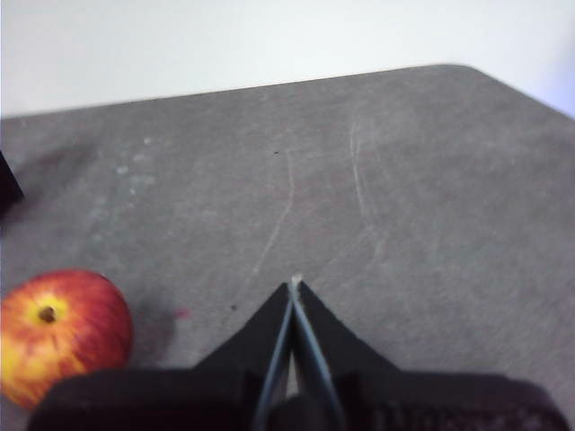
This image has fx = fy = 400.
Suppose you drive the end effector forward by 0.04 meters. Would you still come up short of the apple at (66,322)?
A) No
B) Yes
B
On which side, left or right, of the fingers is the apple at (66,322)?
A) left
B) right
A
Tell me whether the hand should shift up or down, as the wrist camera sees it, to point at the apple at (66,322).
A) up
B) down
B
